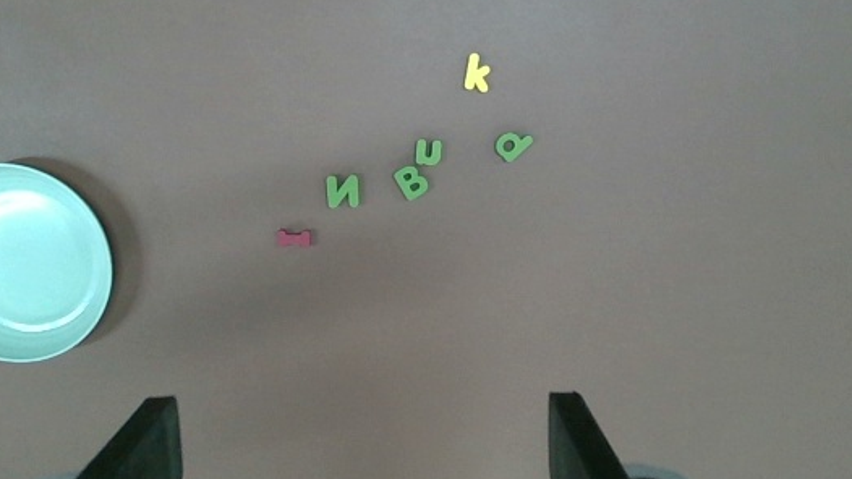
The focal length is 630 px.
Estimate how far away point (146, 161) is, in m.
0.606
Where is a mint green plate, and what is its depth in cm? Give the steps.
Pixel: (8, 254)
Edge pixels: (9, 164), (9, 360)
Size in pixels = 360 - 164 = 196 px
Actual size: about 19.7 cm
Distance from the camera = focal length * actual size / size in pixels = 630 * 19.7 / 196 = 63.3 cm
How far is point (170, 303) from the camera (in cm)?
62.9
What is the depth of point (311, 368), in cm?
63.7
